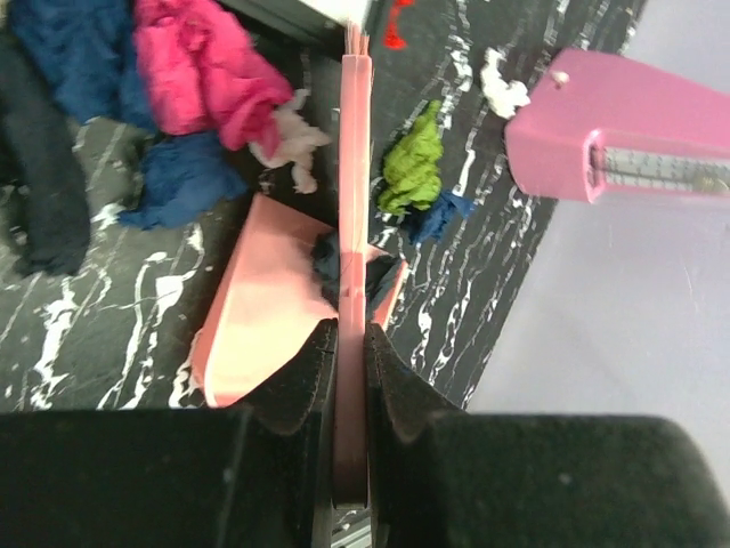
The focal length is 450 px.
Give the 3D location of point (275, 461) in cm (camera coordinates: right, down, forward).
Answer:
(-0.8, 1.8, 4.5)

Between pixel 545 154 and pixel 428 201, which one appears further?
pixel 545 154

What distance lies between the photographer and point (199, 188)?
0.193m

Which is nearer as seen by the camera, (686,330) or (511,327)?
(686,330)

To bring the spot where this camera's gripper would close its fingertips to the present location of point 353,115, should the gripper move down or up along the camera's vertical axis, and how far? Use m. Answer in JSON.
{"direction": "up", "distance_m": 0.070}

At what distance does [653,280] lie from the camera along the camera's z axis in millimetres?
464

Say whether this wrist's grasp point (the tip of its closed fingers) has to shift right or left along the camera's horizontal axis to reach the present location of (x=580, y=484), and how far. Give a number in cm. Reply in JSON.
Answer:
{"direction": "right", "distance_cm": 1.7}

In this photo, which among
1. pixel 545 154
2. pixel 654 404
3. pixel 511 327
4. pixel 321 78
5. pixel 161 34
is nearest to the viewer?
pixel 161 34

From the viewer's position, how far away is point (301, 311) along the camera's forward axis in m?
0.293

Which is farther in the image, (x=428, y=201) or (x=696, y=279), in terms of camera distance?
(x=696, y=279)

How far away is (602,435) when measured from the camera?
0.107ft

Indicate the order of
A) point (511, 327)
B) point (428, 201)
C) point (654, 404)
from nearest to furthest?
point (428, 201)
point (654, 404)
point (511, 327)

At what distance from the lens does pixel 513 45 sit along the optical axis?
1.104ft

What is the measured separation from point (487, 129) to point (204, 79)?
0.251m

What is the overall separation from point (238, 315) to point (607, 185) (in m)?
0.327

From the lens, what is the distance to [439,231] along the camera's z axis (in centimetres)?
33.2

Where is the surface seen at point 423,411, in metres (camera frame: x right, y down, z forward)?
(0.012, 0.023, 0.077)

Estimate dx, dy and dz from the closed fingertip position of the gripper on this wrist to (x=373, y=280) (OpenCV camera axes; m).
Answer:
(0.014, -0.016, 0.161)

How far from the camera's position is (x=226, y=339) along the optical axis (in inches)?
10.26

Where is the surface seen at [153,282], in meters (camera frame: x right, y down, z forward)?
(-0.099, 0.002, 0.217)

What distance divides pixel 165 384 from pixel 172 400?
1.4 cm

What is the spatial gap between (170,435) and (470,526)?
2.3 cm

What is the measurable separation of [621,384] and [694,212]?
0.191m

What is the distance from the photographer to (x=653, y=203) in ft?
1.541

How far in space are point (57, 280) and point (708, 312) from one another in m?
0.532

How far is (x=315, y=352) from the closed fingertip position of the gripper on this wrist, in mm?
38

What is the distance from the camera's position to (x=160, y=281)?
21.9cm
